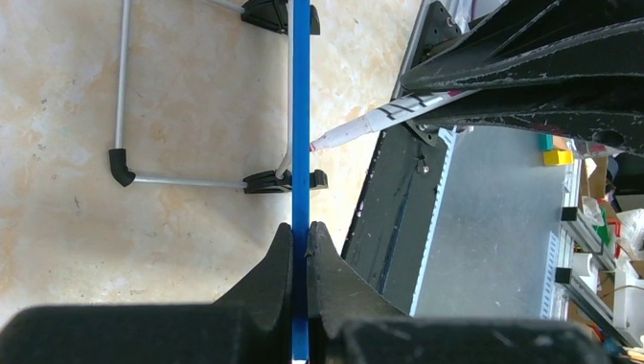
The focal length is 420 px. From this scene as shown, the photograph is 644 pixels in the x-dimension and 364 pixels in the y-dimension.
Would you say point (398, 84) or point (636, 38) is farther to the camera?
point (398, 84)

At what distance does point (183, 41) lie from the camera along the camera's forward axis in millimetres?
311

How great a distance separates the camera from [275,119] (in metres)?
0.366

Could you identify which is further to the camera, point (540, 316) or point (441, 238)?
point (441, 238)

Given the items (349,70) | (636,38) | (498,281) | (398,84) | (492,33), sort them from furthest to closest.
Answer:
(498,281) > (398,84) > (349,70) > (492,33) > (636,38)

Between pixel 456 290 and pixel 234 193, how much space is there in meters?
0.346

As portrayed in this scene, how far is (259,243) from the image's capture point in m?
0.344

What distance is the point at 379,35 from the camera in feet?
1.578

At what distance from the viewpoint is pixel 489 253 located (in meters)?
0.609

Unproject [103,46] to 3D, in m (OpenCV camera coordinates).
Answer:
(-0.148, -0.091, 0.270)

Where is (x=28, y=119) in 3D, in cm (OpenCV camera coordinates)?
(-17.6, -3.8, 23.8)

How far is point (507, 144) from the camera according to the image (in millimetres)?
686

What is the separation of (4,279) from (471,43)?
274 millimetres

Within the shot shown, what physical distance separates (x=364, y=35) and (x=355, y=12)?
1.05 inches

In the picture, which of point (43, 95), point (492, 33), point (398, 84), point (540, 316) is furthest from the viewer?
point (398, 84)

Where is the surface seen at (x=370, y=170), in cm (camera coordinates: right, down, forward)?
(5.2, -1.3, 45.0)

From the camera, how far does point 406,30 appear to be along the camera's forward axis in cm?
51.9

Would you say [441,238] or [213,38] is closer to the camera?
[213,38]

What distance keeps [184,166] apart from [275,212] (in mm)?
91

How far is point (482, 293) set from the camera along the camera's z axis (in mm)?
587

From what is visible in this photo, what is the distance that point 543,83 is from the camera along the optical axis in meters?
0.156

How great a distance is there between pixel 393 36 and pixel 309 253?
0.440m

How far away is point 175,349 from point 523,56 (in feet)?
0.525
